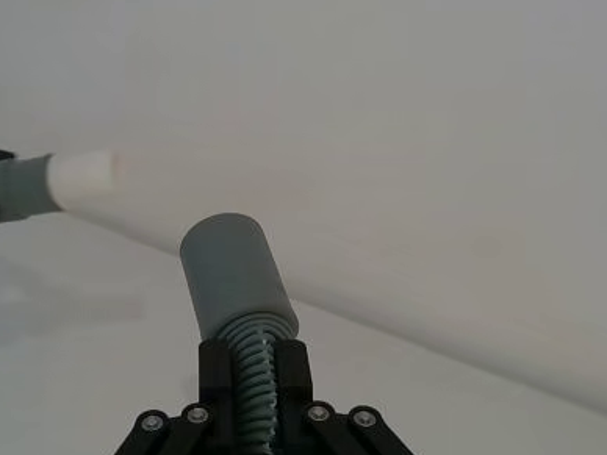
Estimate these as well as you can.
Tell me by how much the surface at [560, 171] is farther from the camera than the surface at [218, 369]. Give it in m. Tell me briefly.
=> Roughly 0.199m.
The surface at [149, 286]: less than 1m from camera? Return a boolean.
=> true
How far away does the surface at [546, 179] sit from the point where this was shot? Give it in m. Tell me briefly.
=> The camera is 0.365m from the surface at [546, 179].
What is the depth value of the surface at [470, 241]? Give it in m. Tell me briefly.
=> Approximately 0.407m.
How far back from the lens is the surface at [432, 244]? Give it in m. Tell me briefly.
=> The surface at [432, 244] sits about 0.423m away.
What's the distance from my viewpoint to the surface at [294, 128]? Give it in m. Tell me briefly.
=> 0.445m.
